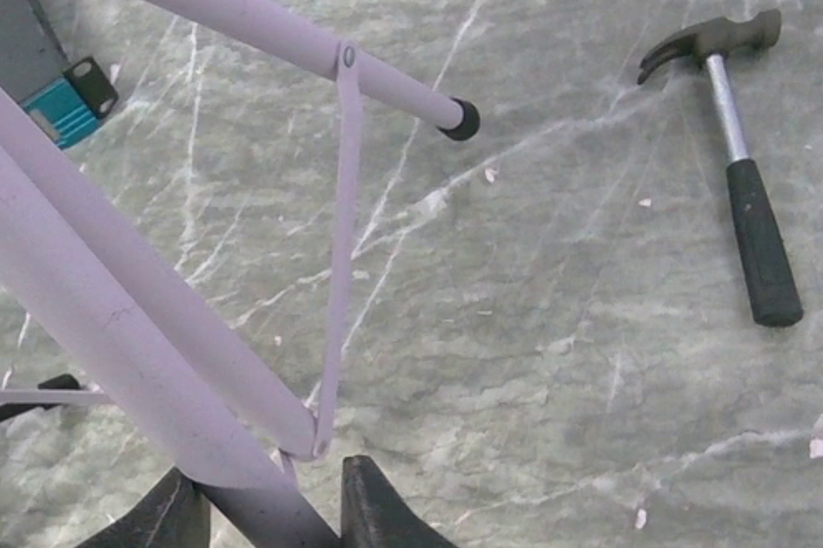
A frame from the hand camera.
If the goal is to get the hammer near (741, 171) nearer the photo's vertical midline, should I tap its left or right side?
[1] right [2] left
[1] right
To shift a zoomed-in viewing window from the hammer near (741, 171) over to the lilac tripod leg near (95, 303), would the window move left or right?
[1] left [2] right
[1] left
